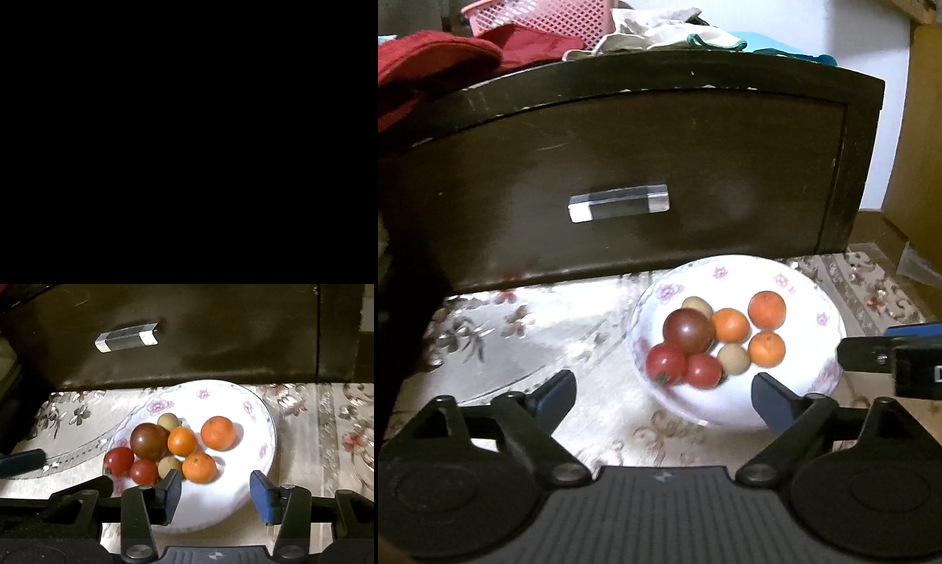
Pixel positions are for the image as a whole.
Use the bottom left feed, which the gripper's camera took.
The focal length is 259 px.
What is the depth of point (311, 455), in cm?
24.2
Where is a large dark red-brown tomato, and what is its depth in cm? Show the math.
Location: (149, 440)
Edges: (130, 434), (167, 448)
Span in the image = sqrt((167 - 130)^2 + (448 - 434)^2) = 40 px
Actual span: about 4.1 cm
Distance = focal length * actual span / span in the image = 259 * 4.1 / 40 = 26.5 cm
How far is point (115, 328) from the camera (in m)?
0.298
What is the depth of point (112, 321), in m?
0.289
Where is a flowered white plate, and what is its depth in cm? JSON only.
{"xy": [261, 418], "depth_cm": 25.0}
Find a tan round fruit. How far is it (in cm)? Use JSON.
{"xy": [169, 421], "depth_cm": 27.8}
